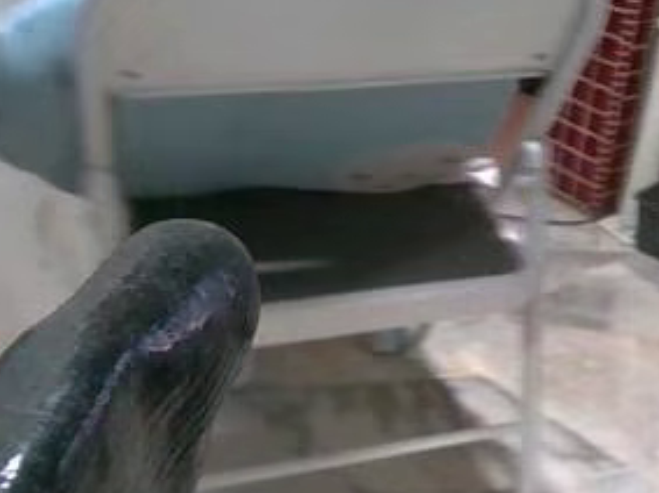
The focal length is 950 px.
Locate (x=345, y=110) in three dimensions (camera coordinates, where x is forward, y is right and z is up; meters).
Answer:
(0.827, 0.016, 0.118)

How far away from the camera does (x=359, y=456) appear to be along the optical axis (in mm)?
922

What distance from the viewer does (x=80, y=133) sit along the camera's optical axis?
0.76m

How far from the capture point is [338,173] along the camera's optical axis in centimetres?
91.7

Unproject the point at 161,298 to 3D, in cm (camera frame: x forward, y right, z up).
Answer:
(8.4, -1.4, -0.5)

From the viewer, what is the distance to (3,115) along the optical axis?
0.77m

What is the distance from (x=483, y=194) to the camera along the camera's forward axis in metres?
0.95

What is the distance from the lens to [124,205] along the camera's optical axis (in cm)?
82.7

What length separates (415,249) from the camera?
2.885ft

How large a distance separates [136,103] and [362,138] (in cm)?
21.3

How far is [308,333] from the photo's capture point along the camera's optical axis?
840 mm

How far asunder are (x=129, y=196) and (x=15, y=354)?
82.3cm

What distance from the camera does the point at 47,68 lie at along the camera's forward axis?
0.73 m

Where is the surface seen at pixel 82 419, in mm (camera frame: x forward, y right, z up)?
(66, -17, -12)

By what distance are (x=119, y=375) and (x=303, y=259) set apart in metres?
0.79
